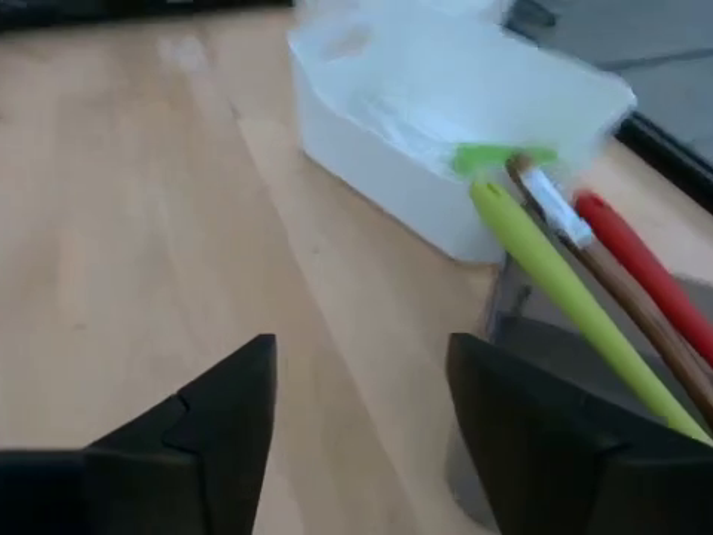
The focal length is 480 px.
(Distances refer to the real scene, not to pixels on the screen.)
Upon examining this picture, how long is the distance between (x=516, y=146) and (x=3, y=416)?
1.227ft

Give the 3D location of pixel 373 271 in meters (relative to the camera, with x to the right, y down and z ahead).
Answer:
(0.010, 0.002, 0.298)

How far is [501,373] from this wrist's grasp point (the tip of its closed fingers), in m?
0.034

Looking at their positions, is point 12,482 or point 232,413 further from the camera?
point 232,413

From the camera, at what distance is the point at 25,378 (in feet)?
0.739

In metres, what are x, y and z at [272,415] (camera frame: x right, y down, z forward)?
(-0.017, 0.030, 0.097)

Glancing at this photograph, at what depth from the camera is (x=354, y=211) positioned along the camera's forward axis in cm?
33.1

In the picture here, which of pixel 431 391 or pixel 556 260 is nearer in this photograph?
pixel 556 260

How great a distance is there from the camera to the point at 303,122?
0.345 m

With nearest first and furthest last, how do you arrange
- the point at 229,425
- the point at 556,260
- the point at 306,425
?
the point at 229,425 < the point at 556,260 < the point at 306,425

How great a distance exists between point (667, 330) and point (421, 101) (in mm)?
269

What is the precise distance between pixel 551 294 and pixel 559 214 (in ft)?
0.138

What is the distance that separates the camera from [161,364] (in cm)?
24.0

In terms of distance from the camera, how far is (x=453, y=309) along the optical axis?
285 millimetres

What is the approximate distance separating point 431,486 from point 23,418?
0.193 metres

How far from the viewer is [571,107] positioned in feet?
1.117

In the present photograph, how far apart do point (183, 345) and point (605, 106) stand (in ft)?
0.982

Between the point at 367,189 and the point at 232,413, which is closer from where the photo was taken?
the point at 232,413

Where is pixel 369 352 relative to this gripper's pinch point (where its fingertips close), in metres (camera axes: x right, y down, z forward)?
(0.005, 0.026, 0.150)

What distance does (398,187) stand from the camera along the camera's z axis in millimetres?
309

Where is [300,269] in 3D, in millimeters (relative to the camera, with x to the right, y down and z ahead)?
(-34, 1, 292)

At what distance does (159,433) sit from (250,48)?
0.481m

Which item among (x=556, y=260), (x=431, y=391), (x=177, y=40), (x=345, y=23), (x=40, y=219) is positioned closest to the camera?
(x=556, y=260)

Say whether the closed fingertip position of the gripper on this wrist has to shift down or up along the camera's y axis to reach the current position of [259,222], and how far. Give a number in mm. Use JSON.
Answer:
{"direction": "up", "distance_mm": 49}

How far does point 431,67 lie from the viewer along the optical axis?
399 millimetres

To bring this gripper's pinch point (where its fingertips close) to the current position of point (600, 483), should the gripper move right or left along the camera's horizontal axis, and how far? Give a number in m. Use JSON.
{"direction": "right", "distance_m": 0.029}

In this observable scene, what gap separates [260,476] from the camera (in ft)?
0.288
